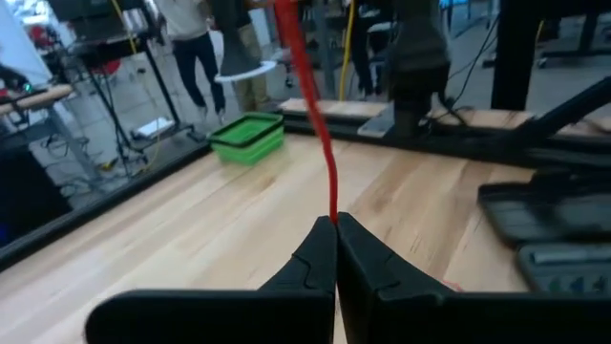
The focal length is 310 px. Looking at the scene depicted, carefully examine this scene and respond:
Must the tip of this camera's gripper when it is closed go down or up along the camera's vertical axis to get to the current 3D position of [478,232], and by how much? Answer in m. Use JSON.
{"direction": "down", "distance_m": 0.042}

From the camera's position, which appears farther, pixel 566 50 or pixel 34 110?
pixel 566 50

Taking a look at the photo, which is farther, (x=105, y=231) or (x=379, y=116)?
(x=379, y=116)

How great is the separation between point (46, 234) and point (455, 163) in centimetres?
60.9

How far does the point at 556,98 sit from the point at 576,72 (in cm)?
61.8

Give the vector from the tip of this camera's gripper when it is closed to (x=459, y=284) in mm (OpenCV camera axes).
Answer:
(126, 79, 167)

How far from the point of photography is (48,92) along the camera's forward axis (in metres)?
1.923

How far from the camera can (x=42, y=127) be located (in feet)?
6.913

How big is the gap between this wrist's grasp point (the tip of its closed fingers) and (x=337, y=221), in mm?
11

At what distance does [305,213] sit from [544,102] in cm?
251.8

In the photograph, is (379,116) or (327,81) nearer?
(379,116)

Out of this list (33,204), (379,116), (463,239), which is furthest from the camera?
(33,204)

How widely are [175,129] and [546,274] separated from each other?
9.760 ft

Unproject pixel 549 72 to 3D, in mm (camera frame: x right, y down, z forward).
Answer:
(2089, -889, 2648)

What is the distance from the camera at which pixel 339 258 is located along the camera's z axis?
0.081 m

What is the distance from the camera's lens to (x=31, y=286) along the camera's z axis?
0.385 m

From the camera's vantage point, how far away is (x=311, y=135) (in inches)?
24.26

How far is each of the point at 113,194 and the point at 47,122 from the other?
2.227 m

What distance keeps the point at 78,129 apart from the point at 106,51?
2.491 feet

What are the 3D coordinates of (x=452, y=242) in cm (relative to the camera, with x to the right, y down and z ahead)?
(15.0, 7.0, 31.9)

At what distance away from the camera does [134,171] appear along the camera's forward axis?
2.507 meters

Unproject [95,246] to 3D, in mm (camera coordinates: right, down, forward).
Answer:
(-300, 101, 433)

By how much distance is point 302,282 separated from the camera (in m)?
0.060

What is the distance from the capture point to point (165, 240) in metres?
0.414

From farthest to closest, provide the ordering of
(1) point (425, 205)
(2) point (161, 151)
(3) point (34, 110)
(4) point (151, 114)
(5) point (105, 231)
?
(4) point (151, 114) → (2) point (161, 151) → (3) point (34, 110) → (5) point (105, 231) → (1) point (425, 205)

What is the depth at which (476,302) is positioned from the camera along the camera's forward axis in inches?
1.35

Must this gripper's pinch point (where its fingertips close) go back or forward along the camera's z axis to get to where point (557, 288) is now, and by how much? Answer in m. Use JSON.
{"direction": "forward", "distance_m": 0.128}
